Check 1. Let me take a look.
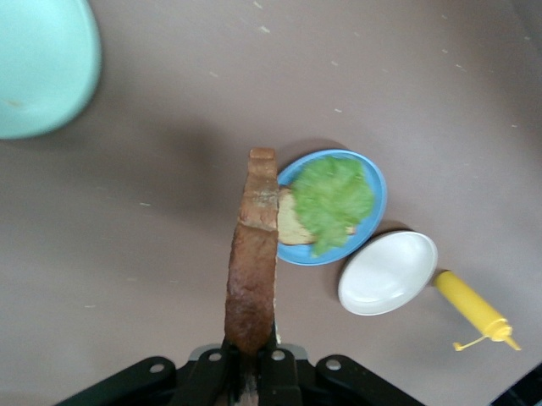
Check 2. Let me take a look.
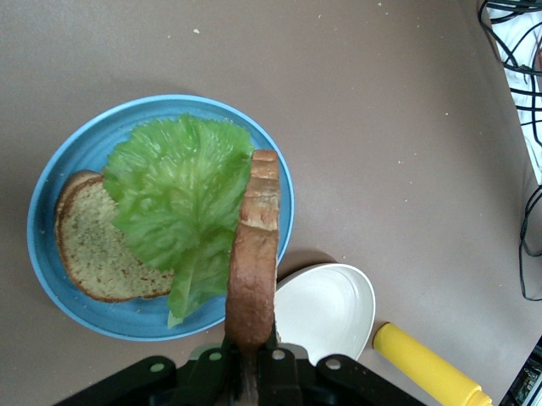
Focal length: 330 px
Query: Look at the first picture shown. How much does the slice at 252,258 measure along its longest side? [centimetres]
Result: around 9.1 cm
